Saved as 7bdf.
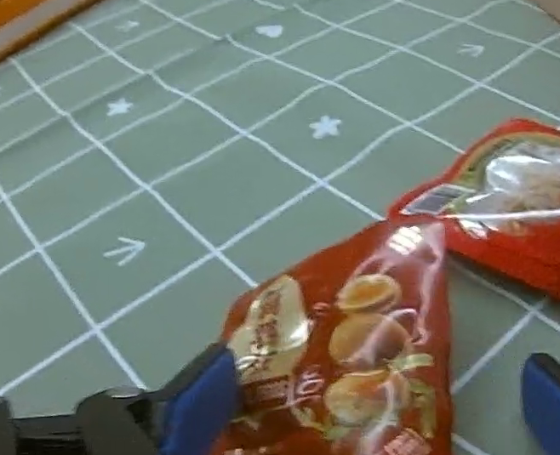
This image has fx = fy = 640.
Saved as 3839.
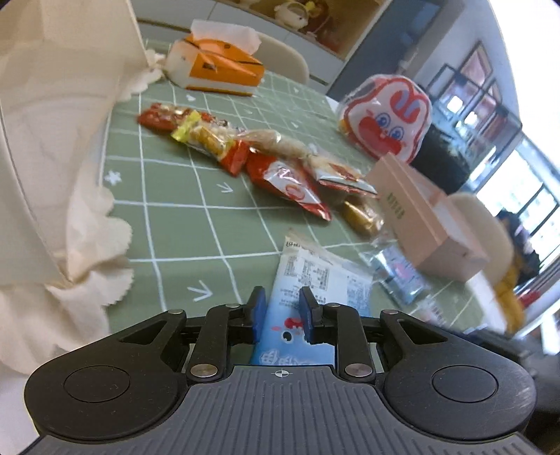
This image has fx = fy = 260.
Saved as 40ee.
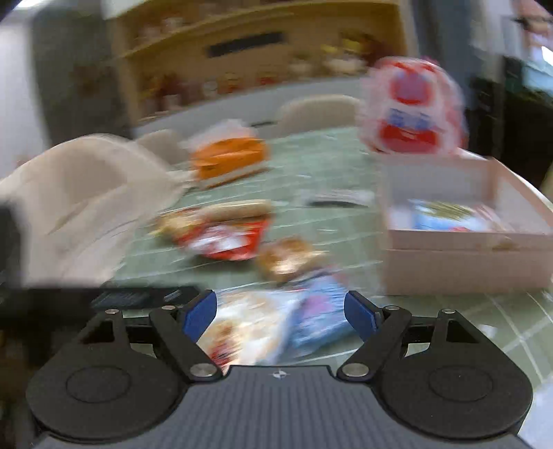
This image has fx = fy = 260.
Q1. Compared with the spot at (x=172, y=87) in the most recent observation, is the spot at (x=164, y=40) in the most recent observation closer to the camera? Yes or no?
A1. yes

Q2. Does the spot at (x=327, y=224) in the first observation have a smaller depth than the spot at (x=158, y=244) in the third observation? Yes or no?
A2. yes

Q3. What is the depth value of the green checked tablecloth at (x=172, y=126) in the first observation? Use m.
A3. 0.288

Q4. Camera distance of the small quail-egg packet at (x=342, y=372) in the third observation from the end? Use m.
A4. 0.138

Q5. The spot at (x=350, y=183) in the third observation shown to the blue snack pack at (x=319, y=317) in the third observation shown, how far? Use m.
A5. 0.287

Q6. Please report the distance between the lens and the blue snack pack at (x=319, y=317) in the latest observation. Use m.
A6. 0.191

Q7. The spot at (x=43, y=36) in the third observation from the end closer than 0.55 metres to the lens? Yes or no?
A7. yes

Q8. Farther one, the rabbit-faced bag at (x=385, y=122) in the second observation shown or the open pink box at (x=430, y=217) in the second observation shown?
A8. rabbit-faced bag

